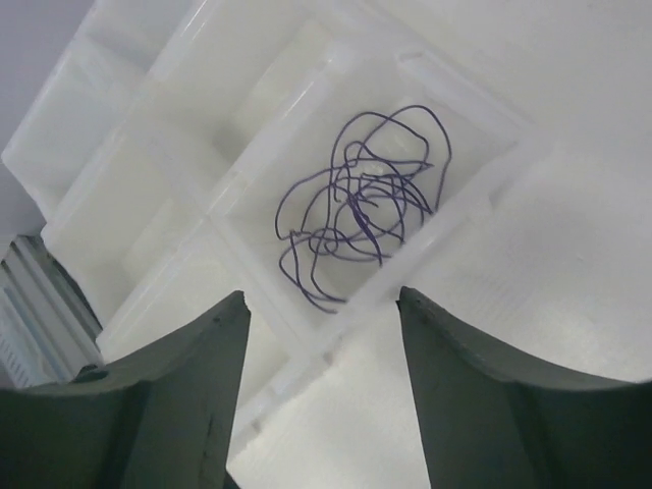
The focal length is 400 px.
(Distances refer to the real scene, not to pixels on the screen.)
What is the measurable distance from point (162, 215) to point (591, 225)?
0.357m

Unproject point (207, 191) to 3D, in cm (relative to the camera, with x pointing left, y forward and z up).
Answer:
(8.1, 27.4, 3.9)

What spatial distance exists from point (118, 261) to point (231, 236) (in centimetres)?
21.2

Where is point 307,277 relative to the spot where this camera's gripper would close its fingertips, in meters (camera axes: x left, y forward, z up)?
(0.013, 0.166, -0.006)

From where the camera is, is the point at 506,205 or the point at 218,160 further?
the point at 218,160

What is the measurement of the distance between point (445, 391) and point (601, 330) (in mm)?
200

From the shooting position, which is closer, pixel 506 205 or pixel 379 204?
pixel 506 205

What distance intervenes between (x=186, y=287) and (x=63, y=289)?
270 mm

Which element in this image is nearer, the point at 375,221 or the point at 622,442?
the point at 622,442

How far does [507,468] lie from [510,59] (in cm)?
28.5

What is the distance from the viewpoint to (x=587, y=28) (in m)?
0.256

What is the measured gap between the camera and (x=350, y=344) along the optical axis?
0.301 m

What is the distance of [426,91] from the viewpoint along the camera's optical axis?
0.263 meters

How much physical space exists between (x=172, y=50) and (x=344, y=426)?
313mm

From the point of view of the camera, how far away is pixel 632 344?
0.231 m

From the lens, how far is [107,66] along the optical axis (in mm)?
335

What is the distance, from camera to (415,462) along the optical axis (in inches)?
10.79

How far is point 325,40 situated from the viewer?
33.2 centimetres

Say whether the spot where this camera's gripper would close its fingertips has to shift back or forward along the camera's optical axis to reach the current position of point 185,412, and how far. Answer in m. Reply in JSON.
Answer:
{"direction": "back", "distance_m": 0.066}

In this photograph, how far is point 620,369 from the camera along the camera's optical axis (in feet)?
0.762

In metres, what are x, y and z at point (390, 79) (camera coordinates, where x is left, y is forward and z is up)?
(-0.046, 0.278, 0.118)

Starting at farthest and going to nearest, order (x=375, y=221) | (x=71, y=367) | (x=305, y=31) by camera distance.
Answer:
(x=71, y=367)
(x=305, y=31)
(x=375, y=221)

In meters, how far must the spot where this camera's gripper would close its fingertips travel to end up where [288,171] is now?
0.147

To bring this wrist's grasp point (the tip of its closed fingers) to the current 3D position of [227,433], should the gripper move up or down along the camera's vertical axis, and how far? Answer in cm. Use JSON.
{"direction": "down", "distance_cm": 3.8}

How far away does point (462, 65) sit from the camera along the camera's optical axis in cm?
28.7

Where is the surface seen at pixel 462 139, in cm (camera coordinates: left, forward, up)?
(-9.6, 27.4, 7.5)

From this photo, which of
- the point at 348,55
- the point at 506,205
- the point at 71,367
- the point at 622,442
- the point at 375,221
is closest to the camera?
the point at 622,442
